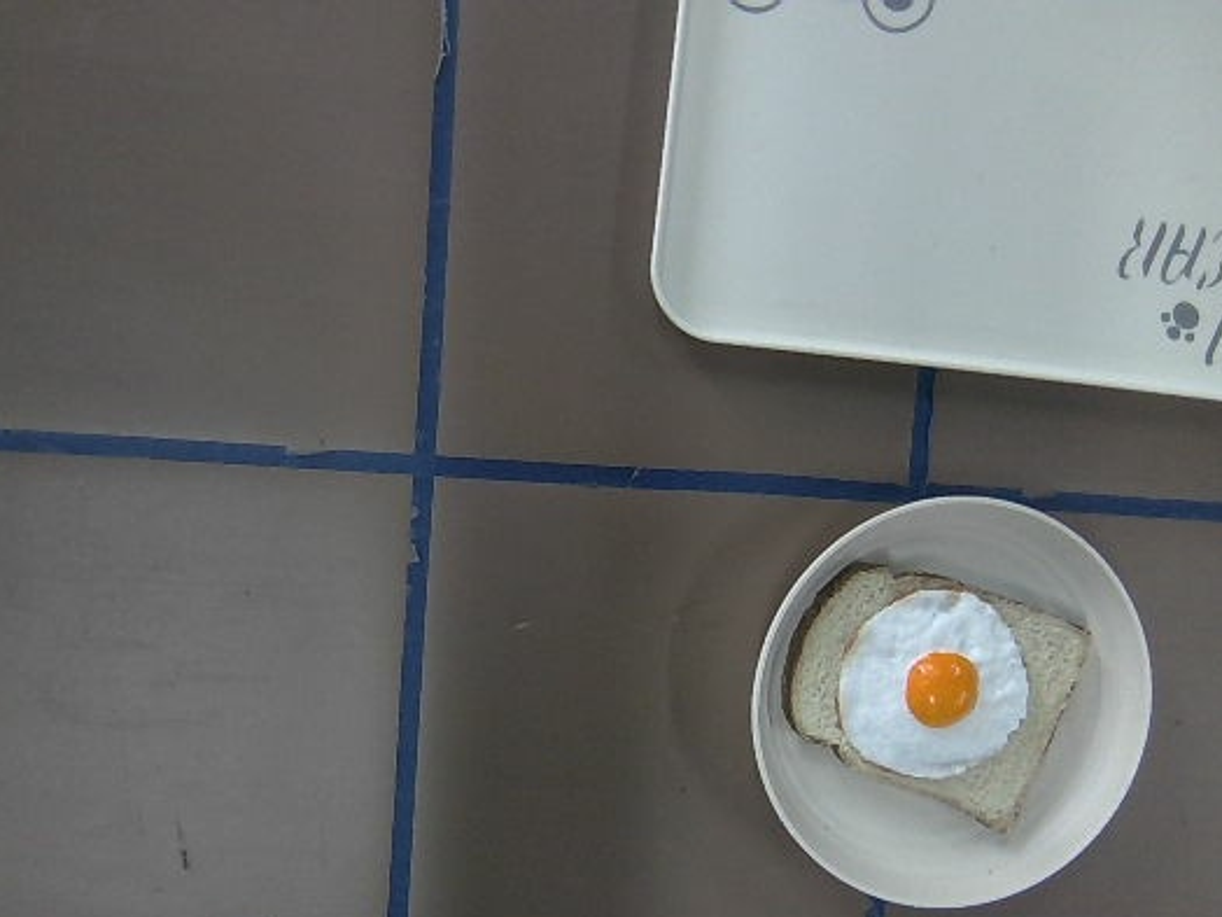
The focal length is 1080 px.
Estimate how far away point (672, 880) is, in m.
0.54
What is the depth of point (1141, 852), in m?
0.56
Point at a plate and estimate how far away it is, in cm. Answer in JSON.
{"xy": [889, 841], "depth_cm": 53.7}
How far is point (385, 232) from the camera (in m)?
0.50
